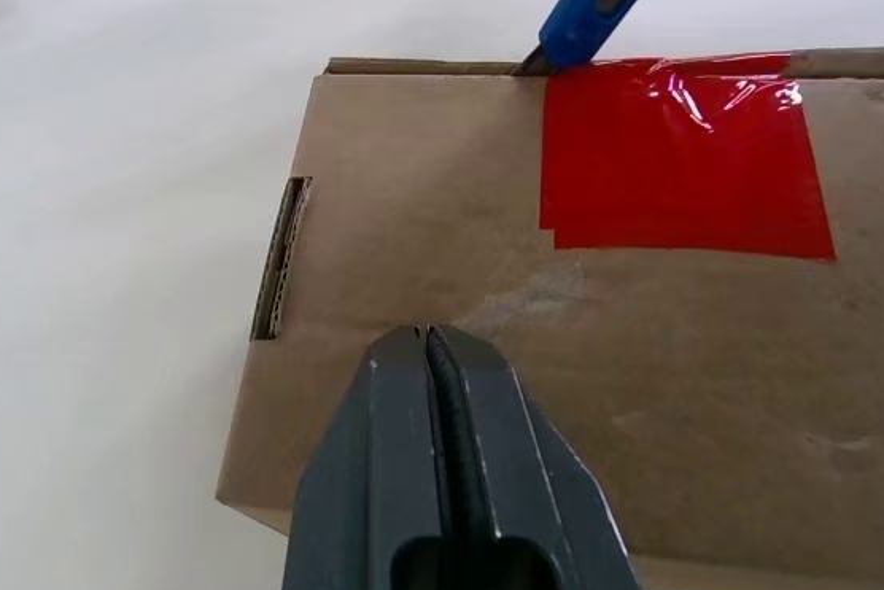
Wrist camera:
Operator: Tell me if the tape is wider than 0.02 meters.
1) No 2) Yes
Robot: 2) Yes
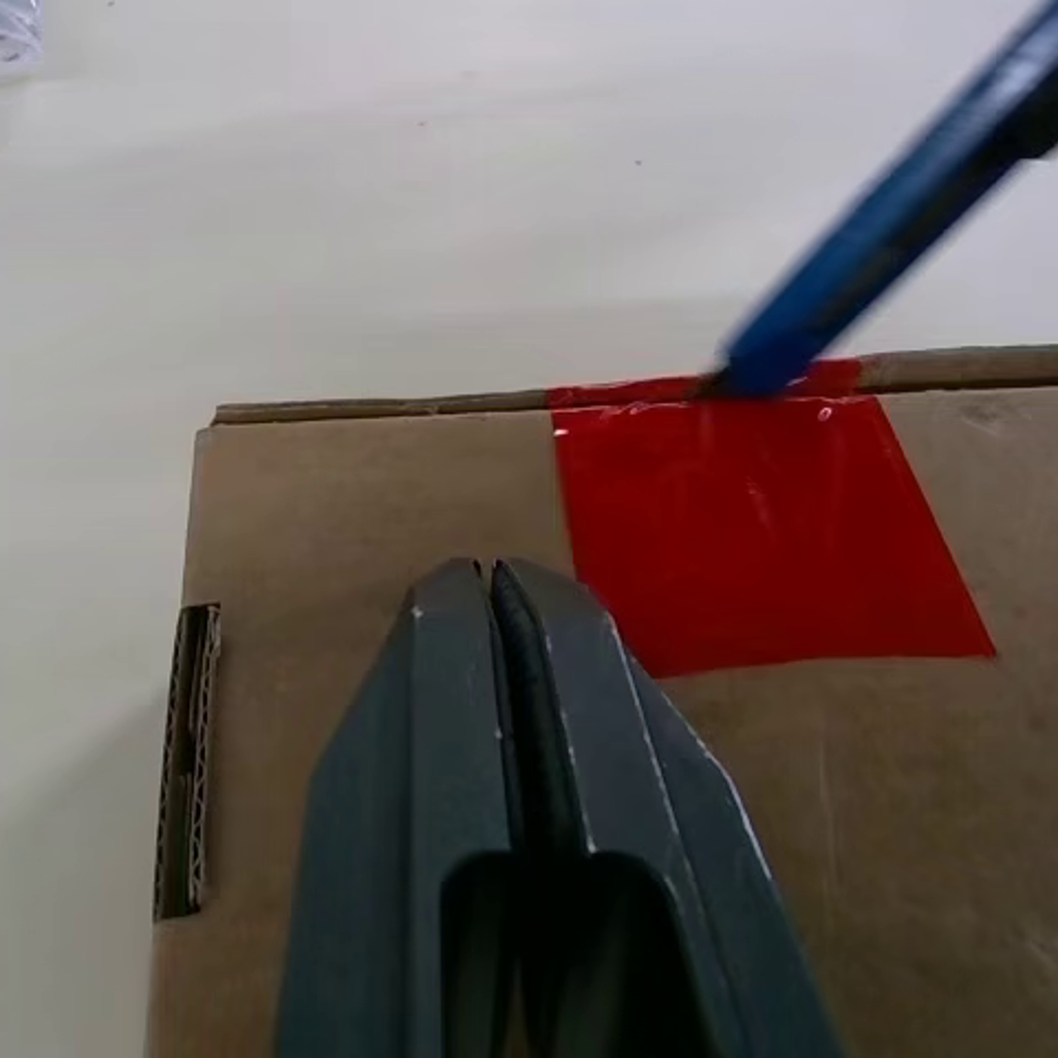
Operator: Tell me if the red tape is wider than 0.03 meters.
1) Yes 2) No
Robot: 1) Yes
